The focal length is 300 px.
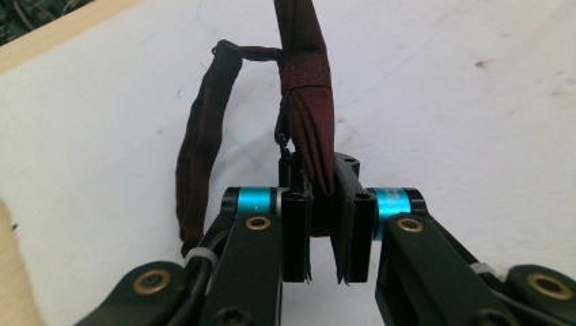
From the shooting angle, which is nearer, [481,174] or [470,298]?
[470,298]

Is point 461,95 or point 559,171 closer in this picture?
point 559,171

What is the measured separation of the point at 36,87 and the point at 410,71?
280mm

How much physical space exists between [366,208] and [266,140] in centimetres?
12.0

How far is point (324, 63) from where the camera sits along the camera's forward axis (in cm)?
9.9

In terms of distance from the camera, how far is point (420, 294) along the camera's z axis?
5.3 cm

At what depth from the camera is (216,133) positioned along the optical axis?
0.171 m

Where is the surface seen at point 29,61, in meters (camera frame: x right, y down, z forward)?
(-0.207, -0.080, 0.235)

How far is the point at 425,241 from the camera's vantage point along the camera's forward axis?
6.5 centimetres

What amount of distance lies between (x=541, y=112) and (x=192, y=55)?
0.248 meters

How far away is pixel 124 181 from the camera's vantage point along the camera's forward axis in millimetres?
181

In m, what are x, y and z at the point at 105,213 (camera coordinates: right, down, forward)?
(-0.107, 0.031, 0.173)

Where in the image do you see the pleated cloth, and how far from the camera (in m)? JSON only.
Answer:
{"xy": [307, 102], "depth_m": 0.095}

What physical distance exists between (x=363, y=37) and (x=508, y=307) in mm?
216

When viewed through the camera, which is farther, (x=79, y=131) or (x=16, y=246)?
(x=79, y=131)

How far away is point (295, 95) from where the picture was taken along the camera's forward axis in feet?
0.314

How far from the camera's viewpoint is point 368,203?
78 millimetres

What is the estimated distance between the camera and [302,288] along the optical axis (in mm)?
150
